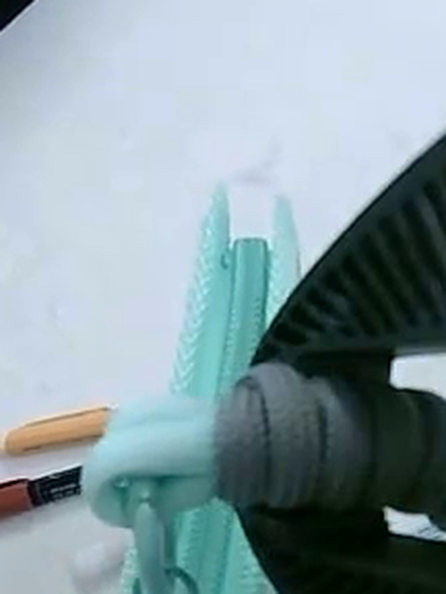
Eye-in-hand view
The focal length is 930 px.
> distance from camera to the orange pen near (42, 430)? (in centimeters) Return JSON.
{"answer_cm": 38.0}
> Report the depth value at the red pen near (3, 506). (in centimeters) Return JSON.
{"answer_cm": 36.7}
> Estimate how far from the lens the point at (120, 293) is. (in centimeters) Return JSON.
{"answer_cm": 40.6}
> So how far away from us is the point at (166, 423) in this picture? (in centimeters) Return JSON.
{"answer_cm": 13.0}
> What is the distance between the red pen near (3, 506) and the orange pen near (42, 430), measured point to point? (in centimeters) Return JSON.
{"answer_cm": 3.6}
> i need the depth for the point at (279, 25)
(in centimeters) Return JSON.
{"answer_cm": 44.8}
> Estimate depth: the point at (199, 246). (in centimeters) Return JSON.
{"answer_cm": 40.8}
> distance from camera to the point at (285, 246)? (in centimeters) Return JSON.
{"answer_cm": 39.8}
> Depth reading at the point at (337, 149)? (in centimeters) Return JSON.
{"answer_cm": 41.4}
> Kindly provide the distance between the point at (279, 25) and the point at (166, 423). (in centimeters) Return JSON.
{"answer_cm": 34.8}
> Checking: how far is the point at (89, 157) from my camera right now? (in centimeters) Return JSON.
{"answer_cm": 44.0}
